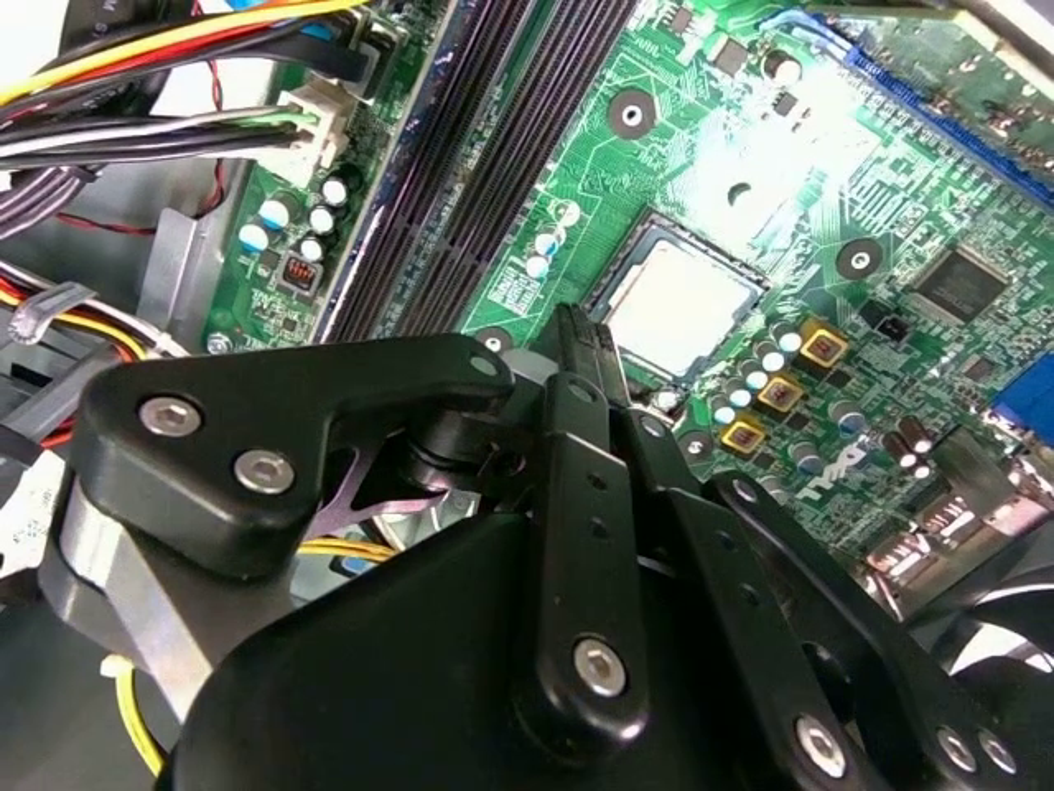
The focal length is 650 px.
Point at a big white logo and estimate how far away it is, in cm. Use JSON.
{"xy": [853, 454], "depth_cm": 21.4}
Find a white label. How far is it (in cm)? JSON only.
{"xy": [27, 511], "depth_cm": 14.2}
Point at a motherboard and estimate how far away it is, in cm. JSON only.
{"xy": [796, 198], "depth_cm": 17.1}
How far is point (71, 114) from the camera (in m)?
0.118
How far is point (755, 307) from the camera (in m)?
0.184
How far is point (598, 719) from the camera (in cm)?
5.8
